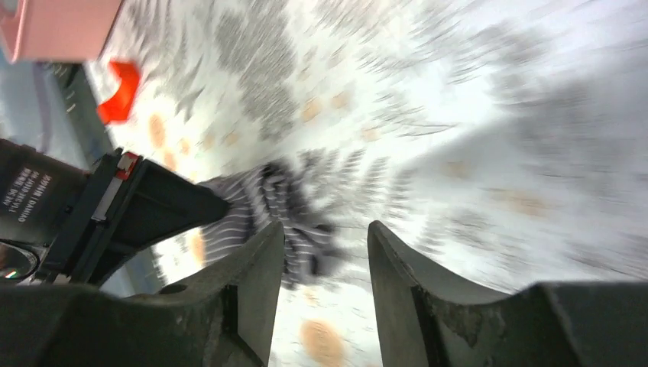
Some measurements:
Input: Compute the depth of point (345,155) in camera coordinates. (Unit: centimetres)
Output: about 23.5 centimetres
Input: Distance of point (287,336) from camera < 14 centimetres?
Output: no
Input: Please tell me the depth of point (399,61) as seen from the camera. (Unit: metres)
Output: about 0.200 metres
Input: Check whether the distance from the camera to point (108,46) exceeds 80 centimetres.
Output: no
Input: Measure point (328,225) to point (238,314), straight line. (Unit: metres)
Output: about 0.183 metres
